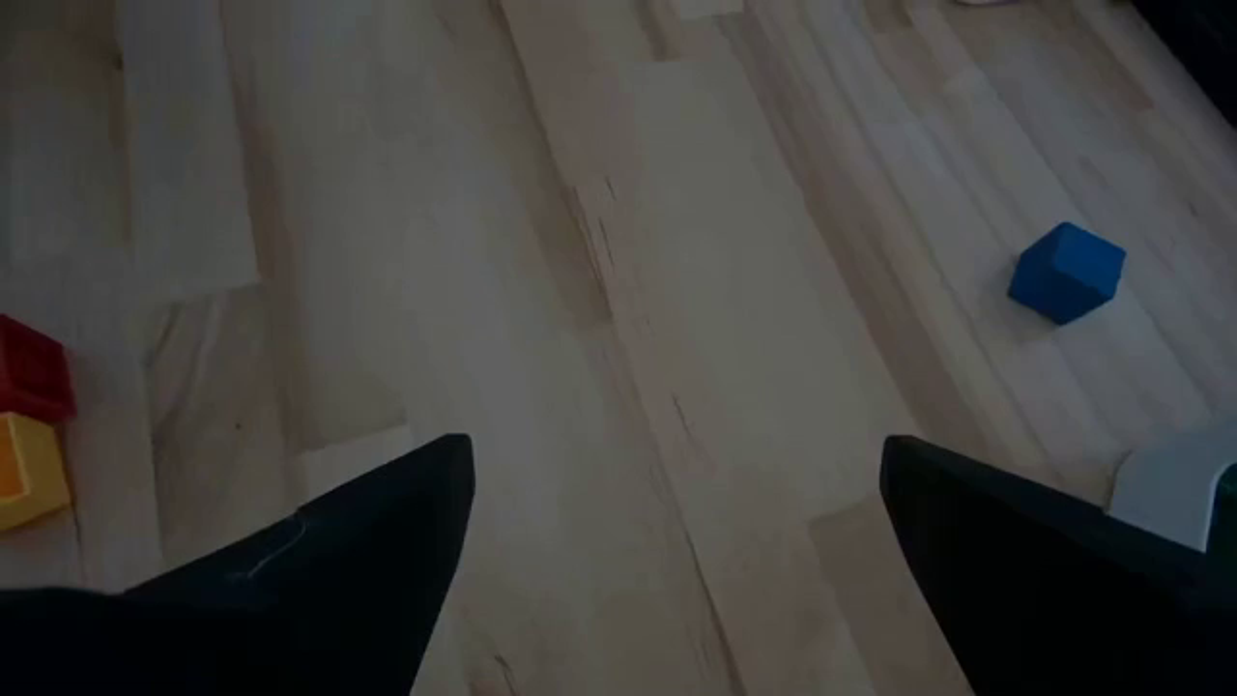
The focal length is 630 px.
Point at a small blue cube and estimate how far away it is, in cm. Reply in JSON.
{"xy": [1067, 273], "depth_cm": 27.3}
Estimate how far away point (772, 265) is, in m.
0.293
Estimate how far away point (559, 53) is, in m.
0.328
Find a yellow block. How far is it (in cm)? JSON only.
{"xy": [31, 466], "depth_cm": 21.0}
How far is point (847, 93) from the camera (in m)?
0.339
